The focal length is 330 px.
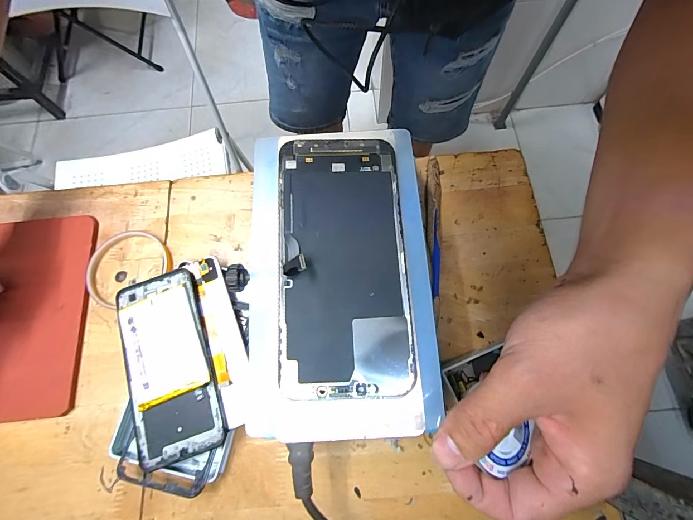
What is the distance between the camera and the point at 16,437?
0.298m

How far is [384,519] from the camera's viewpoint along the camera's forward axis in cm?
27.3

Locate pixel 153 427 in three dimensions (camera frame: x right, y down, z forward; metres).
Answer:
(-0.163, 0.141, 0.281)

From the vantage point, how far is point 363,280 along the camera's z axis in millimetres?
196

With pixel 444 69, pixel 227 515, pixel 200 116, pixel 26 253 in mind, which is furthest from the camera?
pixel 200 116

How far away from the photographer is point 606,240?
6.81 inches

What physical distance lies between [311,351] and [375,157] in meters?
0.129

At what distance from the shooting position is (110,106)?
126.9 centimetres

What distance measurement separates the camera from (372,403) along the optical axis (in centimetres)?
17.8

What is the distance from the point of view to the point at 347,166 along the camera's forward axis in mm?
216

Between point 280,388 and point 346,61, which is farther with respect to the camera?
point 346,61

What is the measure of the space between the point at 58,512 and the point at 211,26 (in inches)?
65.13

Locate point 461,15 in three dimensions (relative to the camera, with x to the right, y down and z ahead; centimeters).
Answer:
(10.8, -22.8, 31.1)

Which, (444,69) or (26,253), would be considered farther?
(444,69)

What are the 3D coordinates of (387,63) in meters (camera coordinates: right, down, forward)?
(0.121, -0.580, 0.985)

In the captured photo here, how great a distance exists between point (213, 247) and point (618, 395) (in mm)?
340

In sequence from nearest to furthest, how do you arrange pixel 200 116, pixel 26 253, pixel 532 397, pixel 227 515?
pixel 532 397, pixel 227 515, pixel 26 253, pixel 200 116

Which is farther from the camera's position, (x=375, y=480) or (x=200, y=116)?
(x=200, y=116)

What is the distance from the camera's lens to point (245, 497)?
28.2cm

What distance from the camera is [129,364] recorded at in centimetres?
29.3

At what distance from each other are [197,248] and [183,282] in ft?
0.161

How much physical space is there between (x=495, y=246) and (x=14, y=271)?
1.611ft

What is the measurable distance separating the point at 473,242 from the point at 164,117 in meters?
1.330
